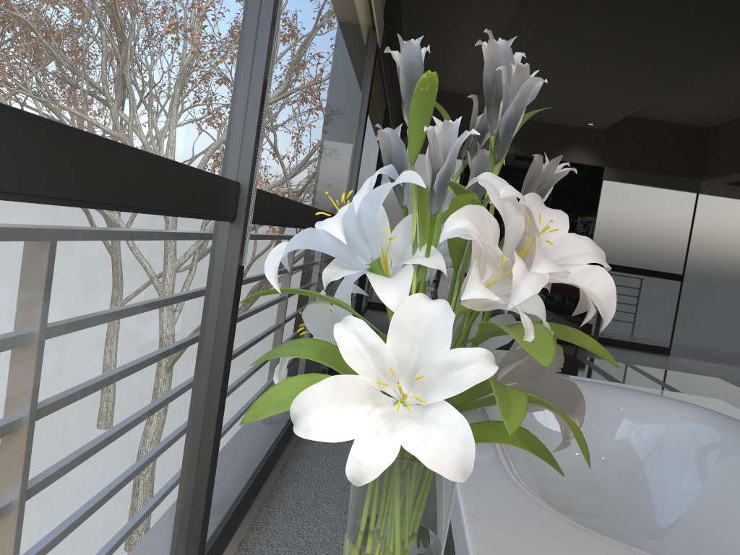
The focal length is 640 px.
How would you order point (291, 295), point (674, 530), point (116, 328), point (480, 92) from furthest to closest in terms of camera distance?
point (116, 328)
point (480, 92)
point (291, 295)
point (674, 530)

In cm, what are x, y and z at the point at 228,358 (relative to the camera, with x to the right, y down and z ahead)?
(-34, 21, 155)

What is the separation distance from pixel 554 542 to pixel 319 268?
147 inches

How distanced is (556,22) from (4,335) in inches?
145

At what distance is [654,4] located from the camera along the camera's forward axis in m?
3.96

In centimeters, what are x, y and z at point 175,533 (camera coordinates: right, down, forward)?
(-77, 104, 253)

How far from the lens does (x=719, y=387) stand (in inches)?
160

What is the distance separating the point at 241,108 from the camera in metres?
3.23

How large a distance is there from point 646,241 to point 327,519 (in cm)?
282

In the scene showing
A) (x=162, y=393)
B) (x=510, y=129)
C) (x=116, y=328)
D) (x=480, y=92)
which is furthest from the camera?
(x=116, y=328)

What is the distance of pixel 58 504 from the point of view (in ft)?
5.28

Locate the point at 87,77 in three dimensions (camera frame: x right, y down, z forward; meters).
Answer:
(-3.81, -2.61, 8.66)

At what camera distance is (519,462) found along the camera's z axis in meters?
2.59

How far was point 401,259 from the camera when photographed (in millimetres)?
812

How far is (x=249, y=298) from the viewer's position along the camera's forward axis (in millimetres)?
798

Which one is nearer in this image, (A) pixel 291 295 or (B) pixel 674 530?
(B) pixel 674 530

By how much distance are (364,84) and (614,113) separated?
257cm

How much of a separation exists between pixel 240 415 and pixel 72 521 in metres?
0.85

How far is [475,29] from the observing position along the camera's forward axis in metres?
4.03

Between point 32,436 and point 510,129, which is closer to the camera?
point 510,129

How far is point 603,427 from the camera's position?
273 centimetres

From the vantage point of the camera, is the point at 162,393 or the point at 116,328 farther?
the point at 116,328

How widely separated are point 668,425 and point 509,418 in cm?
230
